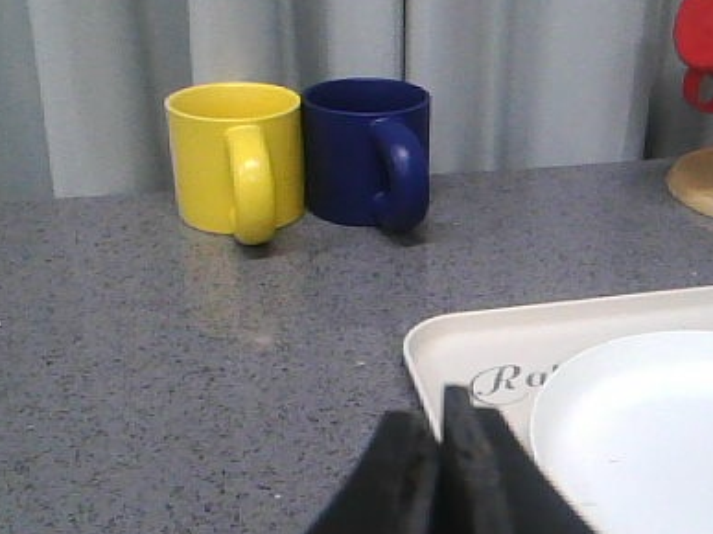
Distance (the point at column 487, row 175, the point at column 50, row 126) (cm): 32.1
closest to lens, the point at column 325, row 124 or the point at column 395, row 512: point at column 395, row 512
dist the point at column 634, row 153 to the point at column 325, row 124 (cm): 28.2
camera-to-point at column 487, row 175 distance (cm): 70.7
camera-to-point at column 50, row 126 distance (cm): 65.6
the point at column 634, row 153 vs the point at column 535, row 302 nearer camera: point at column 535, row 302
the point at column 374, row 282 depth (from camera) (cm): 54.9
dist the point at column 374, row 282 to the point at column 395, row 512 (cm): 45.9
